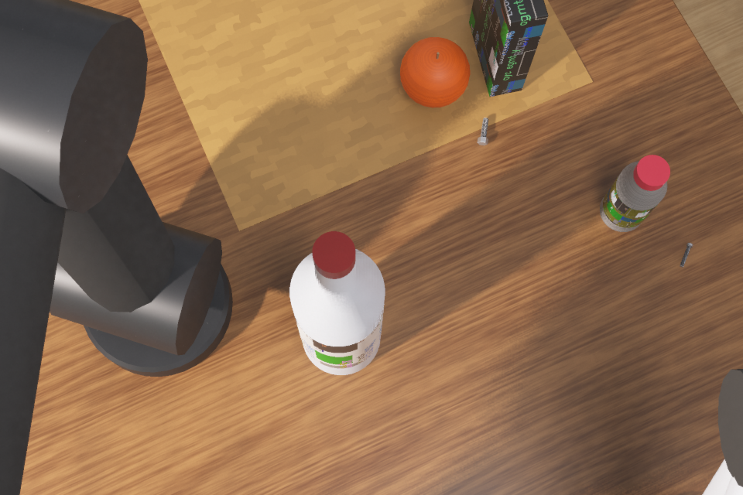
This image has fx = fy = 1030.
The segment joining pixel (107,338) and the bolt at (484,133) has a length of 16.6 inches.
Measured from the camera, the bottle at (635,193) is 37.3 inches away.
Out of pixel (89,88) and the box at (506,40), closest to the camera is pixel (89,88).
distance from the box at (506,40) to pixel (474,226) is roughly 7.5 inches
